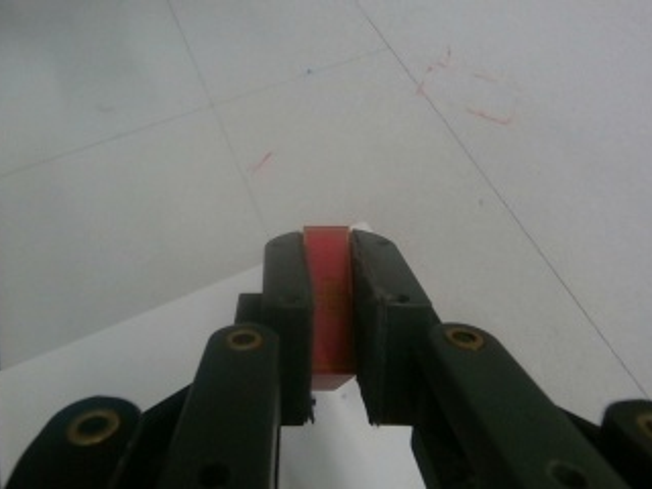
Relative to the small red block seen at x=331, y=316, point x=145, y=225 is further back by 76 mm.
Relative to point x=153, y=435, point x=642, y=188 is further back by 126 mm.
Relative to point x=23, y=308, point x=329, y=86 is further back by 53 mm.
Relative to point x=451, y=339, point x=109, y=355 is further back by 74 mm.
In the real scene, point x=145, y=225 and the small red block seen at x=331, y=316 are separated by 108 mm, point to point.
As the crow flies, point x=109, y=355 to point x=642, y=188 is 213 mm.
